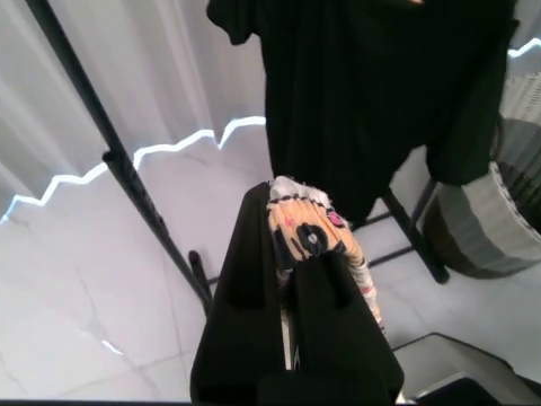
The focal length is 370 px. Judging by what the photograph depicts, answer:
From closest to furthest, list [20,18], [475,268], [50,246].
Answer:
[20,18] < [475,268] < [50,246]

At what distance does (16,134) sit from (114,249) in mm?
516

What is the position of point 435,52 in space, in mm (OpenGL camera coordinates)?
(210, 192, -483)

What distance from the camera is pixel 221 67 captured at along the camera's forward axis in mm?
1241

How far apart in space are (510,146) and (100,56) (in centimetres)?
130.4

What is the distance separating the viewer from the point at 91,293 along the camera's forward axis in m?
1.202

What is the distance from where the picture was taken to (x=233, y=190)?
1420mm

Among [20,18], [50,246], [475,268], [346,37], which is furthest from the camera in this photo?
[50,246]

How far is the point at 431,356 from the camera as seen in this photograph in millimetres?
833

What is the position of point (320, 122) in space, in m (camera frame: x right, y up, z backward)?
(0.093, 0.151, -0.696)

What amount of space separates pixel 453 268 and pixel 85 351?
3.860ft

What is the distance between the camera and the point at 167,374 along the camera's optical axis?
3.479 feet

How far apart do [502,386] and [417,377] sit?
16.5 centimetres

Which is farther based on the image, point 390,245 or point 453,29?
point 390,245

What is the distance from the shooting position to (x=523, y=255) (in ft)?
2.845

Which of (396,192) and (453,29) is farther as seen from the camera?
(396,192)

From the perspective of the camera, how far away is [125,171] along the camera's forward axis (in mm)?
582

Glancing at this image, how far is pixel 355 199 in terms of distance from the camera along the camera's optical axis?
0.797m

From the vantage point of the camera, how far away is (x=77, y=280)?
122.8cm

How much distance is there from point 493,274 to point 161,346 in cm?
99.9

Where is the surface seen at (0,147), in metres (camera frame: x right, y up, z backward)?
(-0.928, 0.193, -1.185)

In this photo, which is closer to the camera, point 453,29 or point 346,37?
point 453,29

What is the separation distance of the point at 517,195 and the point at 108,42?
136.6 centimetres
